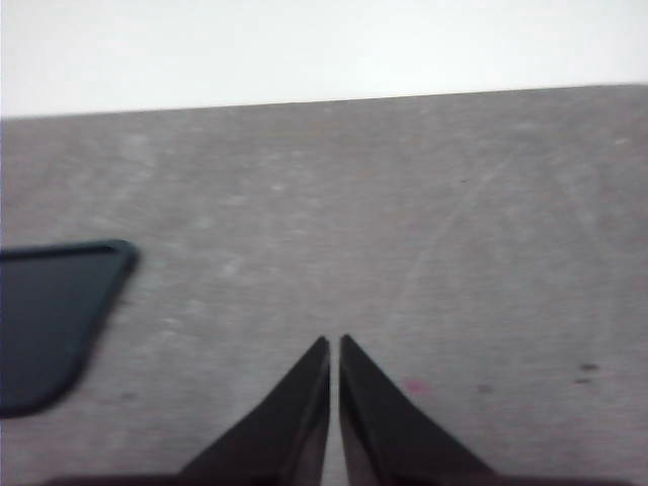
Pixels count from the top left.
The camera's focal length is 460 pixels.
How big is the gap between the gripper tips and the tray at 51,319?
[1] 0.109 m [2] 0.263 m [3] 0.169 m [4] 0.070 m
2
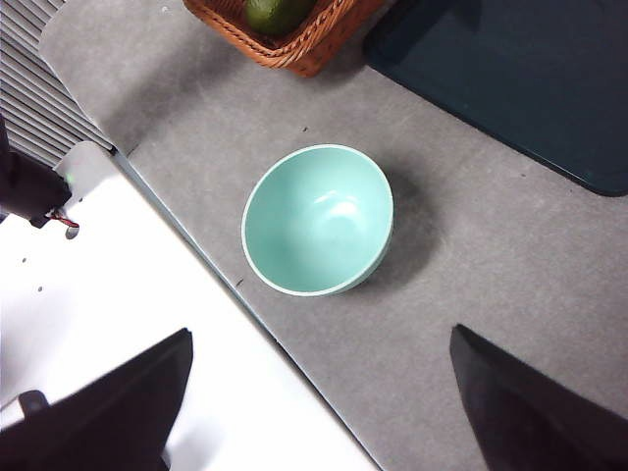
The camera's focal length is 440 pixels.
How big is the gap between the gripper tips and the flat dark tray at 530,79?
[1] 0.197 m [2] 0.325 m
2
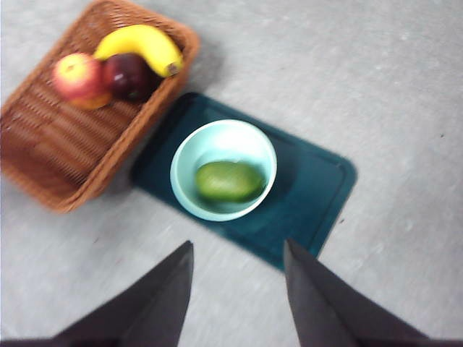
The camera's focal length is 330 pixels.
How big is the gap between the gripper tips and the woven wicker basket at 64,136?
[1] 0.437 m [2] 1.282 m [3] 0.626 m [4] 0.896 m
1
